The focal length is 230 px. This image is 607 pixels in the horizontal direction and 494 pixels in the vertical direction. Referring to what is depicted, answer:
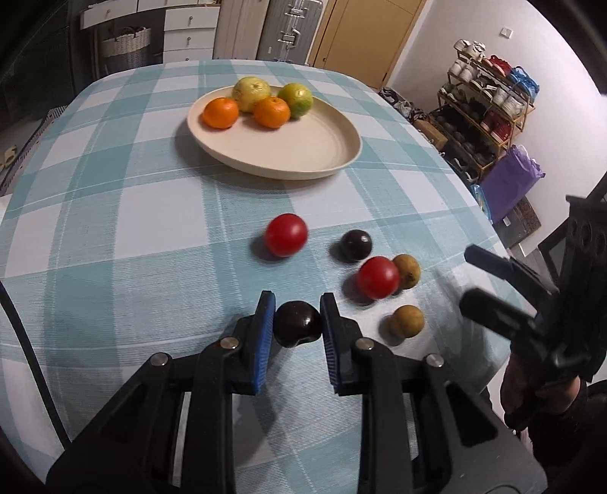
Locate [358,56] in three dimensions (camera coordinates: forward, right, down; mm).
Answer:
(1747, 604, -1803)

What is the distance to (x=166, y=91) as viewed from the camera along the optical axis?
277mm

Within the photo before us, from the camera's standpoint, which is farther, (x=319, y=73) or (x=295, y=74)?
(x=319, y=73)

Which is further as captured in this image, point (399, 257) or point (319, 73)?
point (319, 73)

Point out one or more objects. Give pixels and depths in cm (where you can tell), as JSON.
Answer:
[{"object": "shoe rack", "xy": [489, 99]}, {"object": "dark plum", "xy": [297, 324], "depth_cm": 10.9}, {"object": "cream plate", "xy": [326, 152], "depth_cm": 25.6}]

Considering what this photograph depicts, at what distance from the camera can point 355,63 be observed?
1825 millimetres

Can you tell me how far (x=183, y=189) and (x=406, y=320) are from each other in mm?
206

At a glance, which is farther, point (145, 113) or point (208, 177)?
point (145, 113)

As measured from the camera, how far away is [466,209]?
0.980ft

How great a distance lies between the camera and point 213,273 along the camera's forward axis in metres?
0.151

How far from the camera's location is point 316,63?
176.8 centimetres

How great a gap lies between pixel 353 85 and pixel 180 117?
43.2cm

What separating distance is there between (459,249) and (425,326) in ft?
0.425

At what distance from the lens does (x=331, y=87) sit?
0.420 meters

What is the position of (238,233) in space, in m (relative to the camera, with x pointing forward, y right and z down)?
(0.173, -0.045, -0.003)

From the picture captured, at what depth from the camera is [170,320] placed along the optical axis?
125 mm

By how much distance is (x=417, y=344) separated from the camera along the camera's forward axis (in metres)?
0.156

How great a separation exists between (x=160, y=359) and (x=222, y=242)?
0.357ft
